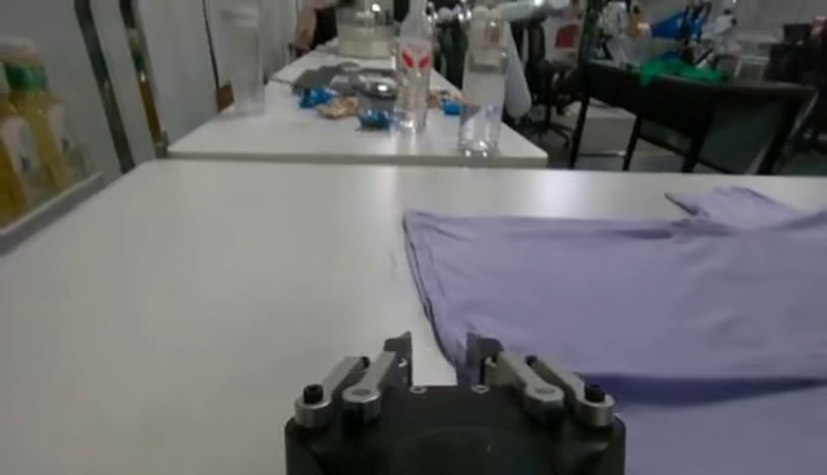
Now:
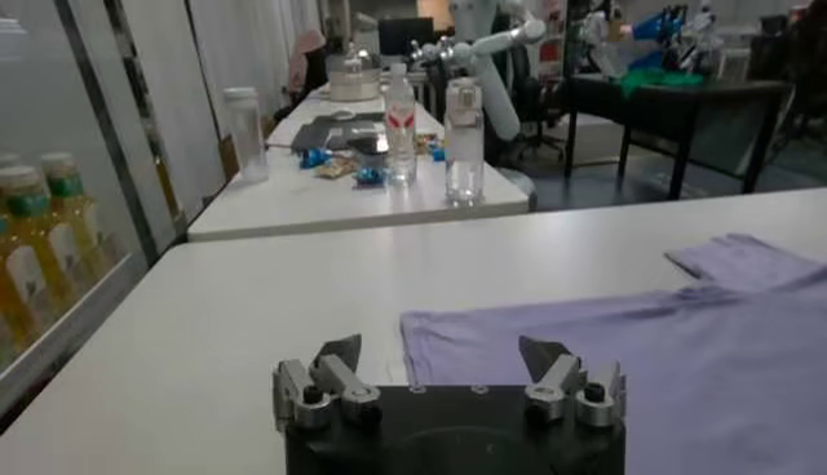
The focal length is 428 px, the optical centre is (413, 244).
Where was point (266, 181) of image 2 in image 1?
[262, 115]
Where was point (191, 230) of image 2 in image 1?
[172, 148]
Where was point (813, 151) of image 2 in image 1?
[818, 166]
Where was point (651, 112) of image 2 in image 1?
[667, 105]
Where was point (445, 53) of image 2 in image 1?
[462, 15]
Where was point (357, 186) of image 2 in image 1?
[360, 128]
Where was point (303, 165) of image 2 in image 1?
[303, 104]
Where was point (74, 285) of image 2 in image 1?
[29, 191]
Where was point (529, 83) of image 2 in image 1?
[542, 64]
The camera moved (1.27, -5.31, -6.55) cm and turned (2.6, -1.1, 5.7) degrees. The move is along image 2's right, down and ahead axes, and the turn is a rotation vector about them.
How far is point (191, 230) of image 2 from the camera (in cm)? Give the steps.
Match in image 1: (172, 148)
Lens distortion: small
Without the rotation = (172, 148) rotated by (-2.6, 1.1, -5.7) degrees = (177, 193)
Shift in y = 193 - 230 = -37 px
Pixels from centre = 193 - 244 = -51 px
Depth = (focal length * move down - pixels from centre * move ahead) / shift = (428 * (-5.31) - (-51) * (-6.55)) / (-37) = (-2272.68 - 334.05) / (-37) = -2606.73 / (-37) = 70.5 cm
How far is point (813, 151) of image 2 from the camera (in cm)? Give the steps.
Match in image 1: (818, 166)
Lens distortion: small
Without the rotation = (818, 166) rotated by (-2.6, 1.1, -5.7) degrees = (821, 144)
Shift in x = 821 - 813 = 8 px, too small to triangulate
Depth by eye: about 367.6 cm
